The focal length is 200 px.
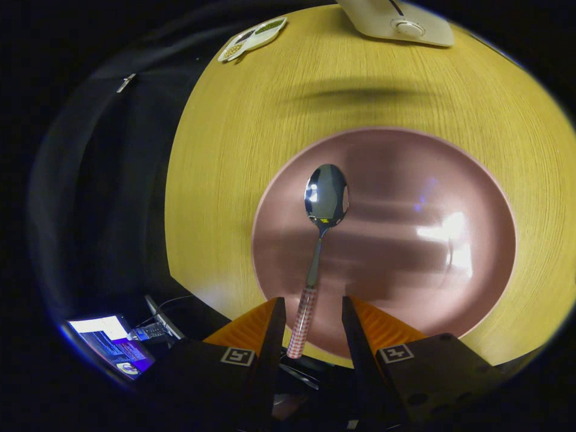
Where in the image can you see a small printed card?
(252, 39)

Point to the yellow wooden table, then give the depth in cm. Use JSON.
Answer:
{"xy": [225, 180], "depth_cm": 24.2}

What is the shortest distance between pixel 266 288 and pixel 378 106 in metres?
0.214

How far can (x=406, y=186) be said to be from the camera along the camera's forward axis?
4.75 inches

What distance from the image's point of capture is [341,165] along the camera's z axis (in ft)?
0.477

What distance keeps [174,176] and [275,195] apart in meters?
0.291

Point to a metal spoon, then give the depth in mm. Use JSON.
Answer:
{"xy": [326, 195], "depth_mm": 149}

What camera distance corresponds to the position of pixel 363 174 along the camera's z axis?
0.457ft

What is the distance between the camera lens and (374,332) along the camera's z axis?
0.080m

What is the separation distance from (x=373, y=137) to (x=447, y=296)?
14.8 cm

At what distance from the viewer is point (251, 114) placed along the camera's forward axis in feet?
0.719

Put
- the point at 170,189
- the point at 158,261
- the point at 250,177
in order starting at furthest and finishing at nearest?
the point at 158,261, the point at 170,189, the point at 250,177

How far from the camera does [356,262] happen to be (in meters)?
0.145

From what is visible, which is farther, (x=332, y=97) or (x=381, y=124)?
(x=332, y=97)

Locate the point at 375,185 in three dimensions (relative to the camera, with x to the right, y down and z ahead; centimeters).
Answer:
(6.5, -2.7, 13.5)

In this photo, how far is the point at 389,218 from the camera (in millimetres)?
130

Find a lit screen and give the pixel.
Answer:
(107,345)

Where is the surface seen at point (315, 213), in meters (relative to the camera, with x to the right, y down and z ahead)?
(0.022, -0.003, 0.156)

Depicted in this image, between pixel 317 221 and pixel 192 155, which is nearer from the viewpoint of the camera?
pixel 317 221

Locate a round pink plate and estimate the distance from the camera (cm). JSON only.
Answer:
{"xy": [405, 240], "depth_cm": 12.3}

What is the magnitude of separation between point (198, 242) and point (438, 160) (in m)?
0.320

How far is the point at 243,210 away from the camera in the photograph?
221 millimetres
